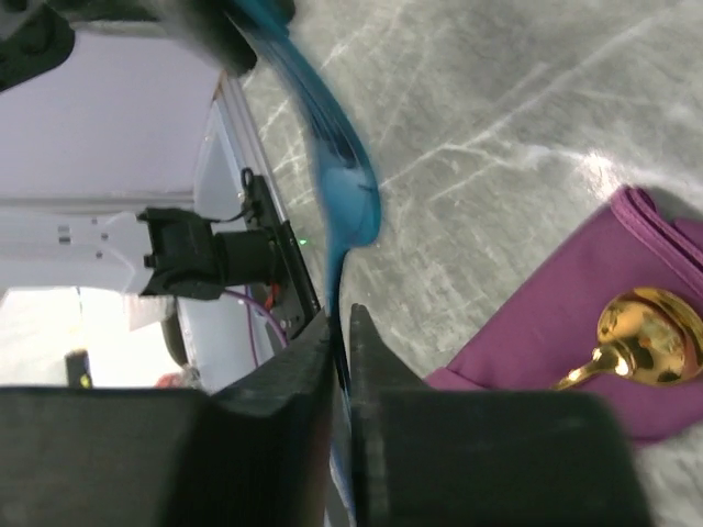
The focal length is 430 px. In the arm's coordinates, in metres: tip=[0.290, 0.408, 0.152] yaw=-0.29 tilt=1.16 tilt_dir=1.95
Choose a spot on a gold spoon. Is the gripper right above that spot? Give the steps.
Gold spoon: at (650, 332)
Spot straight below the gripper: (548, 287)
Gap right in the image ≈ 0.054 m
Gap up in the image ≈ -0.011 m
Image right, in the arm's axes = (cos(yaw), sin(yaw)) = (cos(-0.29), sin(-0.29)) = (0.958, -0.286)
Image up, in the arm's axes = (-sin(yaw), cos(yaw)) = (0.286, 0.958)
Move = gap right × image right + gap up × image up = 0.054 × (0.958, -0.286) + (-0.011) × (0.286, 0.958) = (0.049, -0.026) m
Goal = tip + move = (0.290, 0.408) + (0.049, -0.026) = (0.339, 0.382) m
Length of the move = √(0.049² + (-0.026)²) = 0.055 m
Lined up (within 0.02 m)? 0.055 ≥ 0.02, so no
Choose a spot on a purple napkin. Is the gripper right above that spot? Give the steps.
Purple napkin: at (540, 335)
Spot straight below the gripper: (548, 287)
Gap right in the image ≈ -0.005 m
Gap up in the image ≈ -0.026 m
Image right, in the arm's axes = (cos(yaw), sin(yaw)) = (cos(-0.29), sin(-0.29)) = (0.958, -0.286)
Image up, in the arm's axes = (-sin(yaw), cos(yaw)) = (0.286, 0.958)
Move = gap right × image right + gap up × image up = -0.005 × (0.958, -0.286) + (-0.026) × (0.286, 0.958) = (-0.012, -0.023) m
Goal = tip + move = (0.290, 0.408) + (-0.012, -0.023) = (0.278, 0.385) m
Length of the move = √((-0.012)² + (-0.023)²) = 0.026 m
Lined up (within 0.02 m)? 0.026 ≥ 0.02, so no
